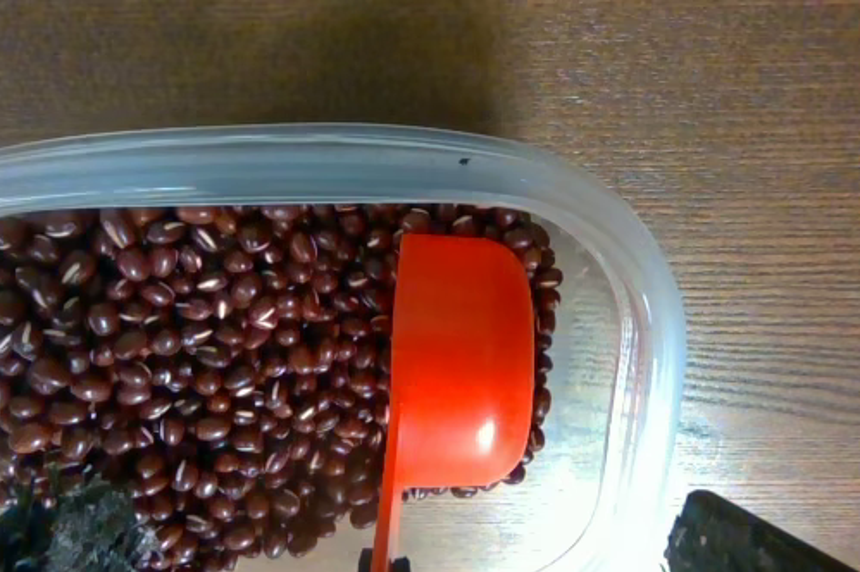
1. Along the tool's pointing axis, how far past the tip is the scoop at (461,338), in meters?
That'd be 0.028 meters.
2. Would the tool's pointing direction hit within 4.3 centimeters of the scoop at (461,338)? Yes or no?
Yes.
